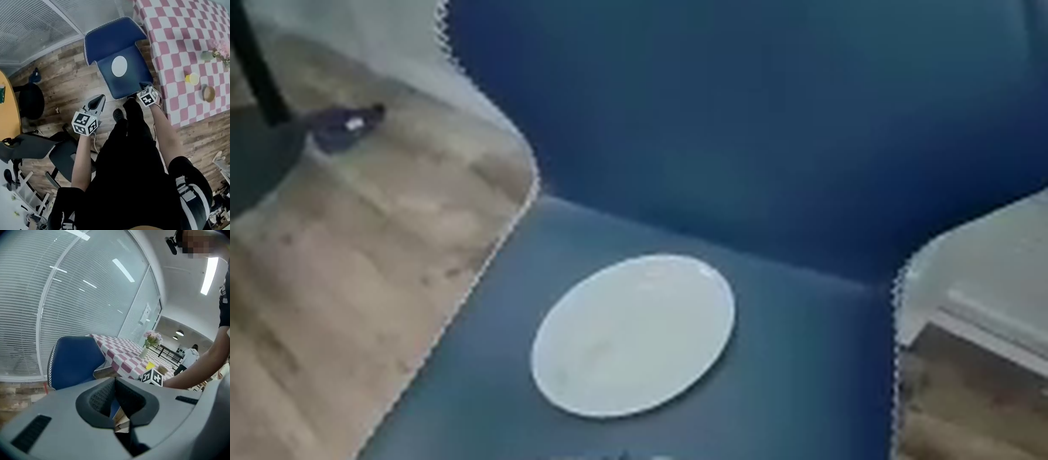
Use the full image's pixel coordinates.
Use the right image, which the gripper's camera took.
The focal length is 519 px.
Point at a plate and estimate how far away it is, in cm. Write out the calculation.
Position in the image: (633, 339)
Edges: (546, 395), (721, 277)
Size in the image = √((721 − 546)² + (395 − 277)²) = 211 px
Physical size ≈ 18.2 cm
Depth = focal length × physical size ÷ size in the image = 519 × 18.2 ÷ 211 = 44.8 cm
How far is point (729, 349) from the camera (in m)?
0.429
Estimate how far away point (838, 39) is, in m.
0.338
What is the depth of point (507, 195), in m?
1.234
